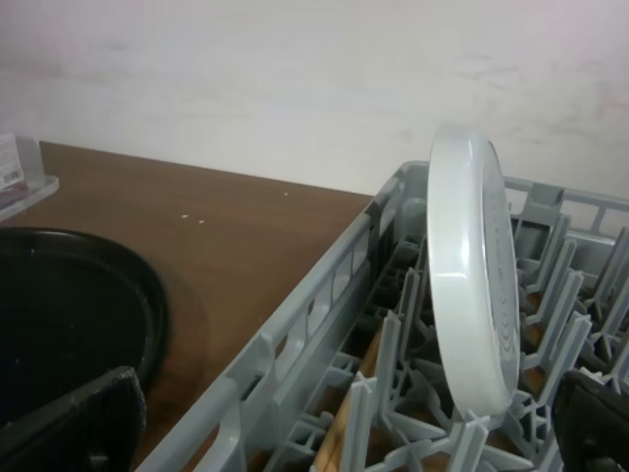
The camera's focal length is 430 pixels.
What distance lies between the pale plate @ (469, 224) and the tips of the gripper? (in centimetres)
~12.0cm

Right or left: which way to slide the gripper toward the black tray @ (47, 310)?
left

How far does the TCP still need to travel forward to reach the level of the black tray @ (47, 310)? (in centimetres)
~23.2cm

